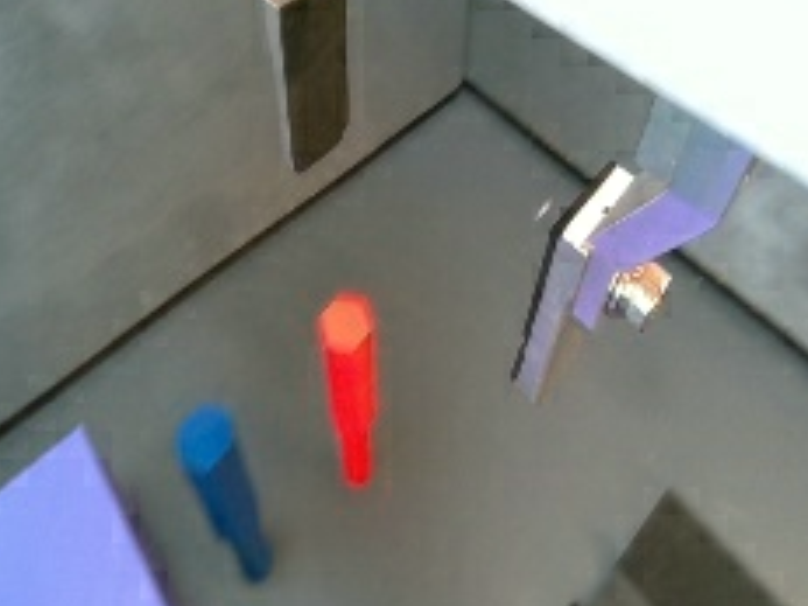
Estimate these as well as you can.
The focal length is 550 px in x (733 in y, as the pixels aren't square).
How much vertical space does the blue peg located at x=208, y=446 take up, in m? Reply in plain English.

I'd say 0.100m.

